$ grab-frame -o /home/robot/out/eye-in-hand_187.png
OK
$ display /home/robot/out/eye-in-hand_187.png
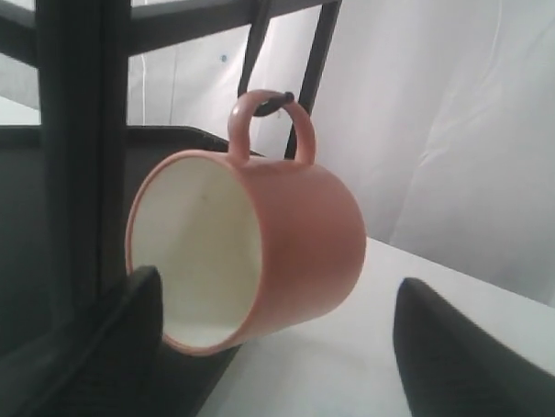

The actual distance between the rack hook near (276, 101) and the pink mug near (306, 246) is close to 6 cm.
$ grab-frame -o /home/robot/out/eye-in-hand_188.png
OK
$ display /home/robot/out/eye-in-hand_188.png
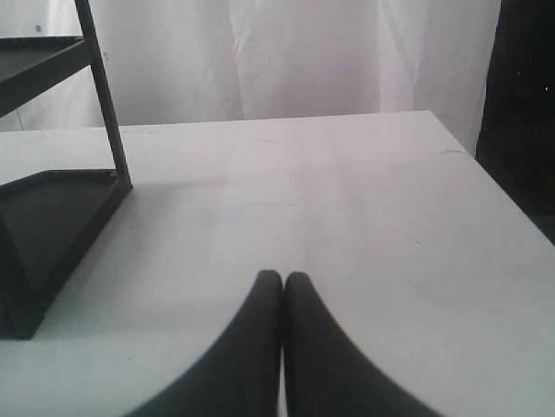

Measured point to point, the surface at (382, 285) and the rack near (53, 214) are 35 cm apart.
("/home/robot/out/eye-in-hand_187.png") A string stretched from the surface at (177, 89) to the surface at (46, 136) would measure 66 cm.
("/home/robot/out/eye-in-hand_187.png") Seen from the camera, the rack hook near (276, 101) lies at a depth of 19 cm.
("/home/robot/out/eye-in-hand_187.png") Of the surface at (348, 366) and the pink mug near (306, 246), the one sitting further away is the surface at (348, 366).
